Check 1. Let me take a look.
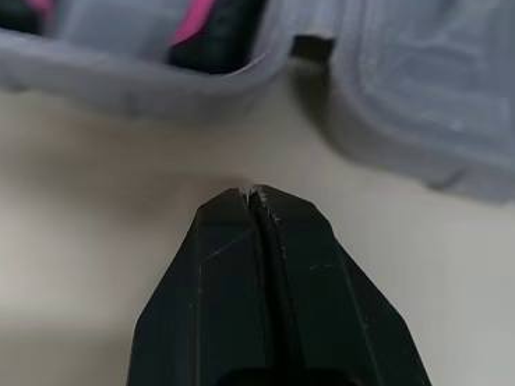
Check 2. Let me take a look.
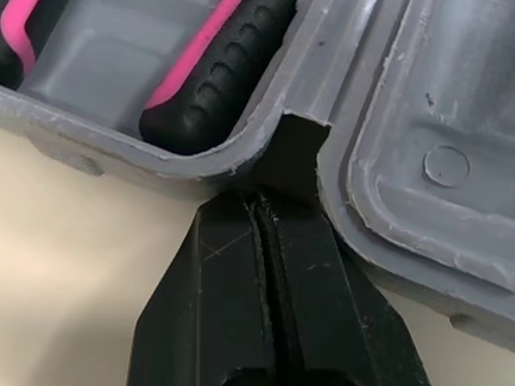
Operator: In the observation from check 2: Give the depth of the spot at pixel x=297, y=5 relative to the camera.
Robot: 0.098 metres or so.
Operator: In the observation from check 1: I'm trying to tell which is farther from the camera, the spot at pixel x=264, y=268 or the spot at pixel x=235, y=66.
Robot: Farther: the spot at pixel x=235, y=66
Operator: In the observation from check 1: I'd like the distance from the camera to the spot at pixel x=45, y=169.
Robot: Estimated at 0.105 metres.
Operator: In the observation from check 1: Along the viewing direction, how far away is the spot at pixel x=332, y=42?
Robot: Its depth is about 0.102 metres.
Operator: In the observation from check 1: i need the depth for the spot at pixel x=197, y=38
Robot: Approximately 0.105 metres.
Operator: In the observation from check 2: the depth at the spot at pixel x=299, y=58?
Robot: Looks like 0.090 metres.
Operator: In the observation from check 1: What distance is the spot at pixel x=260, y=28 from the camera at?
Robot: Roughly 0.110 metres.
